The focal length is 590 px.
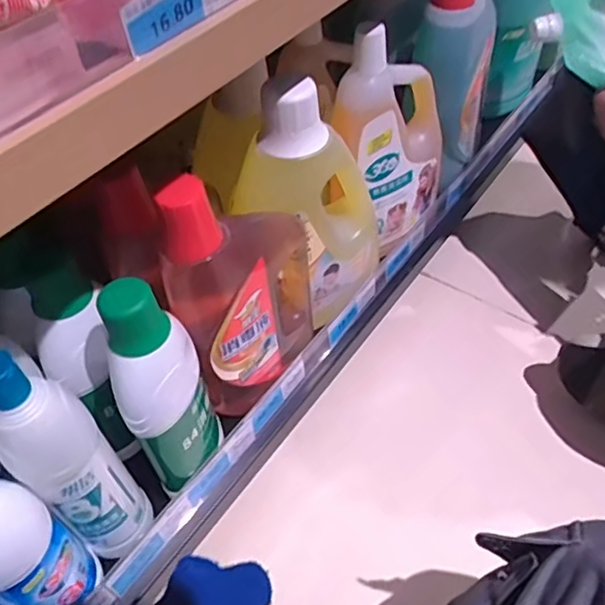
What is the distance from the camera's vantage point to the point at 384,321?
82.4 centimetres

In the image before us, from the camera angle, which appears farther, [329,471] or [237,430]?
[329,471]

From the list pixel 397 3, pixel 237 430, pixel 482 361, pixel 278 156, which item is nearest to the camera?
pixel 278 156

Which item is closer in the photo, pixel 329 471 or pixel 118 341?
pixel 118 341

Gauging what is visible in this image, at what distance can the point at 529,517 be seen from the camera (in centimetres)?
62.4

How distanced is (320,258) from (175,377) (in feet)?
0.72

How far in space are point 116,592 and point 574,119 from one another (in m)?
0.68

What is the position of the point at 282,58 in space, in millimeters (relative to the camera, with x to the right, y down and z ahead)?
(-23, -273, 658)

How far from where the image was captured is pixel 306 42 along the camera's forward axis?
0.64m

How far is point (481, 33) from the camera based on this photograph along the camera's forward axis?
0.71 metres

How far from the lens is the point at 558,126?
707mm

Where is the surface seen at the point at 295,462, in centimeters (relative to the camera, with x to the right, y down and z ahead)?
(-0.8, 19.2, 70.3)

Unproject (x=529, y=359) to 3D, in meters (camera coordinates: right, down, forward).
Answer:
(0.295, 0.074, 0.763)

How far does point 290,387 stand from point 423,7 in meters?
0.47

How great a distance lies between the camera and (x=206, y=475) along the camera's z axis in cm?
55.6

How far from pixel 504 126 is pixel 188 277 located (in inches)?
28.04

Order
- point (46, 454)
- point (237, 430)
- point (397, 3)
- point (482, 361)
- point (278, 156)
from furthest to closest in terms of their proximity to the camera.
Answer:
1. point (482, 361)
2. point (397, 3)
3. point (237, 430)
4. point (278, 156)
5. point (46, 454)

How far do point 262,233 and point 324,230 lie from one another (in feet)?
0.28

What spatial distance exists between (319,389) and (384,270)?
0.17 meters

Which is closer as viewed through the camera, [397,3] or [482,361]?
[397,3]

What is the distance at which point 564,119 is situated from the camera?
2.259 ft

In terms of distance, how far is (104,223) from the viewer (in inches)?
18.38

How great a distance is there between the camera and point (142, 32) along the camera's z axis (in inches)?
12.40
